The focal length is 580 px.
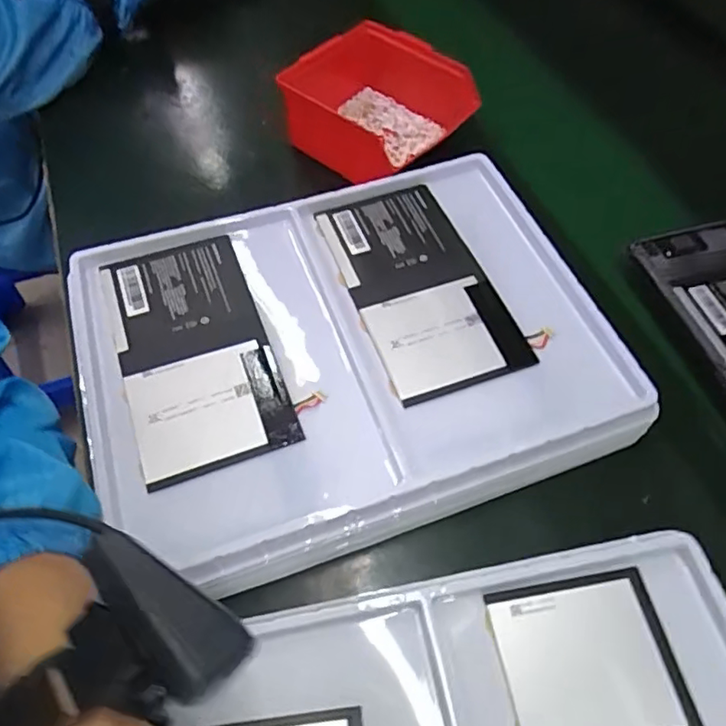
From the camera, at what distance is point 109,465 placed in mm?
329

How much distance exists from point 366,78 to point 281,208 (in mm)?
209

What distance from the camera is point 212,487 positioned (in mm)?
322

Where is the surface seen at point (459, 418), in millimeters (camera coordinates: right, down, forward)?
(57, 33, 343)

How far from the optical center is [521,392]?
353 mm

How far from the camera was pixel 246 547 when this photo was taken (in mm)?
295

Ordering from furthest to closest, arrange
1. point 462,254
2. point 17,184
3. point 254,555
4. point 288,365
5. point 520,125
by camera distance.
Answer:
1. point 520,125
2. point 17,184
3. point 462,254
4. point 288,365
5. point 254,555

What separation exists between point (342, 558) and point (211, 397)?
0.405 feet

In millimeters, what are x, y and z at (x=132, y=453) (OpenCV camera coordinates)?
(-132, 52, 330)

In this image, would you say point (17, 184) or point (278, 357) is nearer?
point (278, 357)

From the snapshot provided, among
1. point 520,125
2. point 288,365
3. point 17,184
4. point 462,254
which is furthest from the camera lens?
point 520,125

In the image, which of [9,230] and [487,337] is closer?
[487,337]

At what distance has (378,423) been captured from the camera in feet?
1.120

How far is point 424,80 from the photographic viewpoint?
521mm

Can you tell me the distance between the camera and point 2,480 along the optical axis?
26.6cm

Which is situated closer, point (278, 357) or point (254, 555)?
point (254, 555)

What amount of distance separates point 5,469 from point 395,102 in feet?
1.507

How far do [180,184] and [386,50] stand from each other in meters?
0.267

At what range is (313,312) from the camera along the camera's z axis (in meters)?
0.376

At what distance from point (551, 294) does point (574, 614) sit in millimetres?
197

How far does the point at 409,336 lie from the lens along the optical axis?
37.2 centimetres

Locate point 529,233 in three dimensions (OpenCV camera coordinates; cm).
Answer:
(11.9, -9.3, 41.5)

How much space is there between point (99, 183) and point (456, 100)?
0.416 m
